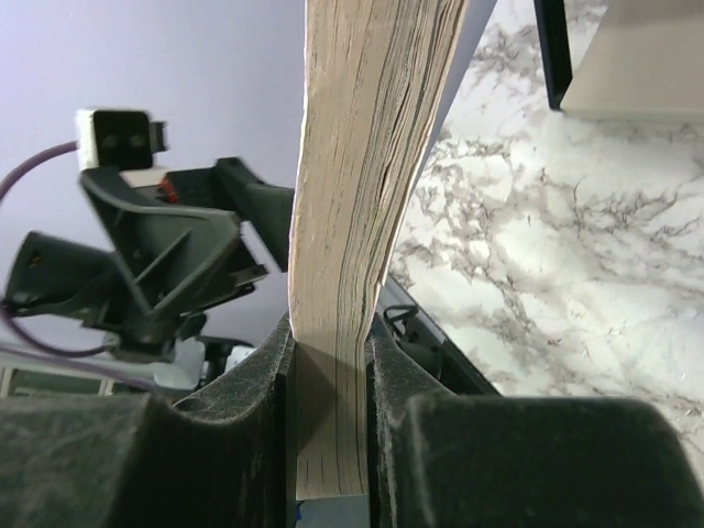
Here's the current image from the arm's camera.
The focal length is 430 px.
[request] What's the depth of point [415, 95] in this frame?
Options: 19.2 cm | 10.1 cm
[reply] 10.1 cm
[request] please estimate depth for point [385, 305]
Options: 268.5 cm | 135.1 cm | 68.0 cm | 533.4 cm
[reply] 68.0 cm
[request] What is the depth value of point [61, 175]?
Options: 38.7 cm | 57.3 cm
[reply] 57.3 cm
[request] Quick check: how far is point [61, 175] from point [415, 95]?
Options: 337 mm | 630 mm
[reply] 630 mm
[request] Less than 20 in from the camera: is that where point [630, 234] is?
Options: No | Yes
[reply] Yes
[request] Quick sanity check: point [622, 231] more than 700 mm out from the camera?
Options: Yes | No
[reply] No
